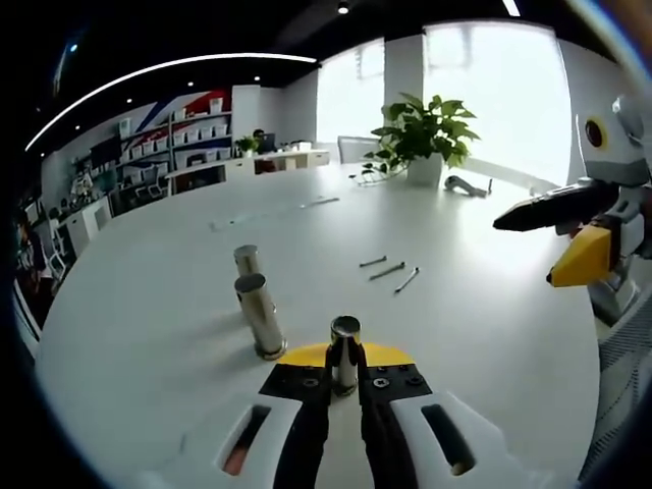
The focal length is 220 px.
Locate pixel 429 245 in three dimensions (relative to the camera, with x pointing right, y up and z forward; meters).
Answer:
(0.136, 0.007, 0.309)

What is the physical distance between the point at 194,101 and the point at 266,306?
5875 millimetres

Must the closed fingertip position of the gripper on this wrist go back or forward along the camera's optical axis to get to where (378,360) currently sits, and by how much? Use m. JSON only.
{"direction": "back", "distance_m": 0.028}

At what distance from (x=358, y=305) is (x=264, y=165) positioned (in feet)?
13.746

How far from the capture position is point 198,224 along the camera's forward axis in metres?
0.382

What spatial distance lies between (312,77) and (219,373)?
5249 mm

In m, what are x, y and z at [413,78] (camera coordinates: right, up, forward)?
(0.944, 2.196, 2.019)

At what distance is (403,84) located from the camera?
2149 mm

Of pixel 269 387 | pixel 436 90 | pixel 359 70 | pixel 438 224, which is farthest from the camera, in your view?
pixel 359 70

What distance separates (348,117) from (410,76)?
1.474 metres

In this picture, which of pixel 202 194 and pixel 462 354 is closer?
pixel 462 354

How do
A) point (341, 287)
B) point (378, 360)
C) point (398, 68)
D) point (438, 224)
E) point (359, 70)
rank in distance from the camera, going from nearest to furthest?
point (378, 360) < point (341, 287) < point (438, 224) < point (398, 68) < point (359, 70)

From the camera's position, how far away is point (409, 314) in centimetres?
18.5

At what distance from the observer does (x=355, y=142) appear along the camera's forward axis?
1.602m

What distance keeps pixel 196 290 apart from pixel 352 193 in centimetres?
46.7

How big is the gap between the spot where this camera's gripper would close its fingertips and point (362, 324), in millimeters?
62

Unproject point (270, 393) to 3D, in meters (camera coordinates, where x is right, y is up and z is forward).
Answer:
(-0.024, -0.051, 0.061)

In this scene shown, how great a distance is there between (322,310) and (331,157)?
13.747 ft

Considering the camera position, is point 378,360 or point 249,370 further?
point 249,370

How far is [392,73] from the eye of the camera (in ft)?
7.184

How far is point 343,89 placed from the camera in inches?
123.89

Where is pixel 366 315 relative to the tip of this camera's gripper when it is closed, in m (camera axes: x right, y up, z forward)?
(0.020, 0.000, 0.069)

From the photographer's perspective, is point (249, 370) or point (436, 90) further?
point (436, 90)

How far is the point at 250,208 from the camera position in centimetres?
46.3

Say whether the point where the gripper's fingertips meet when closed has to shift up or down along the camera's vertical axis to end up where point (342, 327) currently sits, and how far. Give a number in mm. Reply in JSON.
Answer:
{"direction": "up", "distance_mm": 21}

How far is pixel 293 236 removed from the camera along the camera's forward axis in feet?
1.065

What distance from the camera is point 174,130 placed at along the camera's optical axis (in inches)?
127.34
